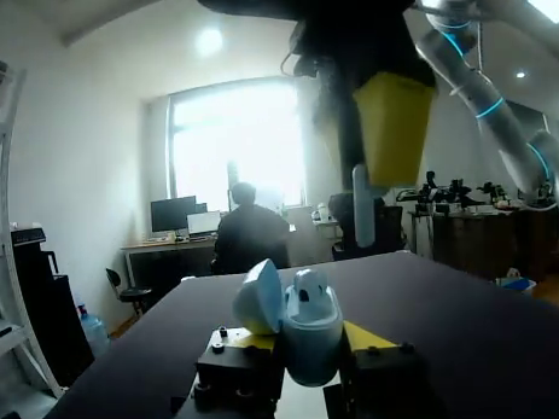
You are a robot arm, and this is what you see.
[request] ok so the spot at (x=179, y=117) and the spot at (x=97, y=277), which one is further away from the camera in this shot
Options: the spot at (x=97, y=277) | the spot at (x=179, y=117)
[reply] the spot at (x=179, y=117)
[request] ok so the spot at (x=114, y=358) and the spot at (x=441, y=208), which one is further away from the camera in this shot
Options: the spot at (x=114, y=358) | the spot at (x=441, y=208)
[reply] the spot at (x=441, y=208)
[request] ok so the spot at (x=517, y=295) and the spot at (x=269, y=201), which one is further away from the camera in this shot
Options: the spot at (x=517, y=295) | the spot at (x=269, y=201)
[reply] the spot at (x=269, y=201)
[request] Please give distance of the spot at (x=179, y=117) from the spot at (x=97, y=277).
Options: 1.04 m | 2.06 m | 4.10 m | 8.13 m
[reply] 2.06 m
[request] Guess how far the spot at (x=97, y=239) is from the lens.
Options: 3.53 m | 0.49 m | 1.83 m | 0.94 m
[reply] 1.83 m
